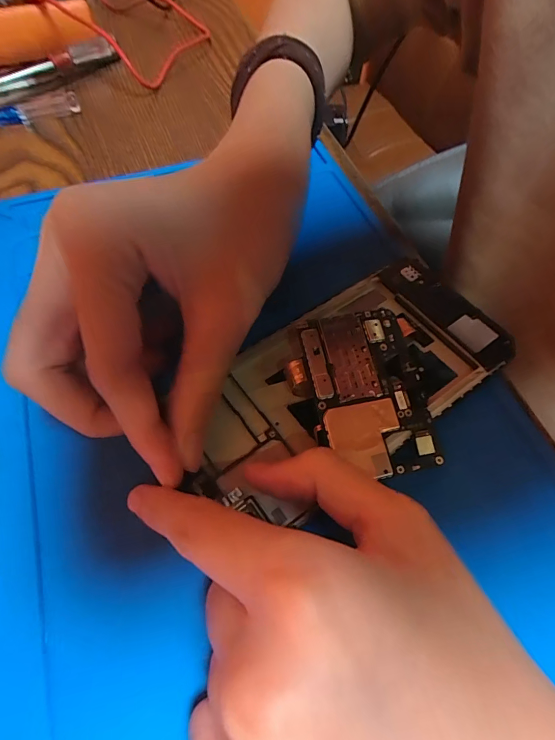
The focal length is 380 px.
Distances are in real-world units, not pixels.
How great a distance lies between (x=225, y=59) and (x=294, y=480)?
35.5 centimetres

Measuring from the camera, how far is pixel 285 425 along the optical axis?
0.484ft

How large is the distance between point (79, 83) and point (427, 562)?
1.255 feet

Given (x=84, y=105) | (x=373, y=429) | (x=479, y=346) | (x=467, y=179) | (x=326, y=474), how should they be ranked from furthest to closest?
(x=84, y=105) > (x=467, y=179) > (x=479, y=346) > (x=373, y=429) > (x=326, y=474)

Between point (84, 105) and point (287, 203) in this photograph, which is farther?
point (84, 105)

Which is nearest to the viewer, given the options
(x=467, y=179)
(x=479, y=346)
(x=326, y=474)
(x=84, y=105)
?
(x=326, y=474)

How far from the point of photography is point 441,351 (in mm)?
166

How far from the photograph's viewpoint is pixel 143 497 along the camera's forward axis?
0.414 ft

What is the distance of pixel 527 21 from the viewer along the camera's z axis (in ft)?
0.616

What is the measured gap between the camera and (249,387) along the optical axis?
157 millimetres

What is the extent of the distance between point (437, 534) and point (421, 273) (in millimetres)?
121

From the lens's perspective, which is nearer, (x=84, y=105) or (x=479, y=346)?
(x=479, y=346)

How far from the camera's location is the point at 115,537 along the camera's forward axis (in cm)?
13.2

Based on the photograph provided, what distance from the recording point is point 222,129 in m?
0.269

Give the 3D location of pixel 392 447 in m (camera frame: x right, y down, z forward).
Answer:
(0.043, 0.030, 0.141)

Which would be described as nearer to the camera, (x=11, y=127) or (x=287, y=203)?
(x=287, y=203)

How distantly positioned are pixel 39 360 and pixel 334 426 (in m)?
0.098

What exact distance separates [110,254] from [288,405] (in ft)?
0.270

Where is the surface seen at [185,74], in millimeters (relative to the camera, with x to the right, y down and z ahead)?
(-71, -227, 312)

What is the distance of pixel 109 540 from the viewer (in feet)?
0.430

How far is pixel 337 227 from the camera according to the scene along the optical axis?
214 mm

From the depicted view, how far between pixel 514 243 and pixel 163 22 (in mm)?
368

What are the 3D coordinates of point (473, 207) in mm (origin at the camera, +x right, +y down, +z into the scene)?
(128, -104, 257)
